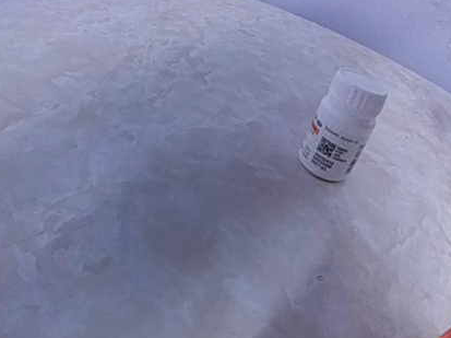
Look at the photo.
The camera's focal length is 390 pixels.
<question>Measure the width of the white pill bottle from the image. Answer in metres. Use a full sentence.</question>
<answer>The white pill bottle is approximately 0.030 metres in width.</answer>
